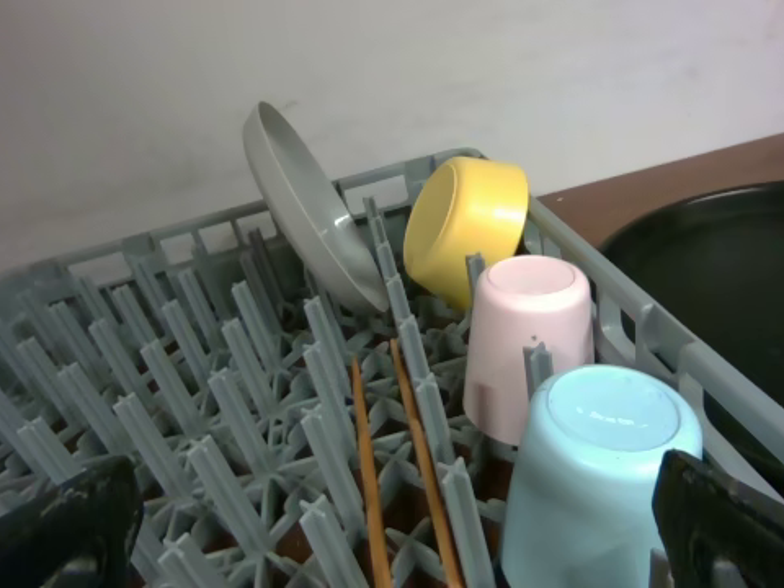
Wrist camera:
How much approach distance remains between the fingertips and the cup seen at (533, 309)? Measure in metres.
Roughly 0.153 metres ahead of the tips.
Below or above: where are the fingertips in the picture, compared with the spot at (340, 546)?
In the picture, the fingertips are above the spot at (340, 546).
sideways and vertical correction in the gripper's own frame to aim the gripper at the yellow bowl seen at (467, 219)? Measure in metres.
Move 0.044 metres to the right and 0.039 metres down.
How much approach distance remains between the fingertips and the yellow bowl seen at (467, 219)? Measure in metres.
Roughly 0.269 metres ahead of the tips.
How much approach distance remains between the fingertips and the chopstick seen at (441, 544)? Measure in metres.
Roughly 0.096 metres ahead of the tips.
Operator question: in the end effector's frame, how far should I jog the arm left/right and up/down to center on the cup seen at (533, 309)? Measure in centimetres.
To line the gripper up with the cup seen at (533, 309) in its own frame, it should move 6.3 centimetres to the right and 4.5 centimetres down.
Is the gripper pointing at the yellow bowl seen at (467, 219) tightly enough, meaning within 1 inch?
No
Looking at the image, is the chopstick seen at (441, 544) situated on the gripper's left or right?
From what I can see, right.
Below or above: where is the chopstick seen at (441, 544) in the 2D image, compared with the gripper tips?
In the 2D image, the chopstick seen at (441, 544) is below the gripper tips.
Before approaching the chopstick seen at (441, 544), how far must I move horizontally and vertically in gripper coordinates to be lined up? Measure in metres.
The alignment correction needed for the chopstick seen at (441, 544) in the gripper's own frame is 0.019 metres to the right and 0.137 metres down.
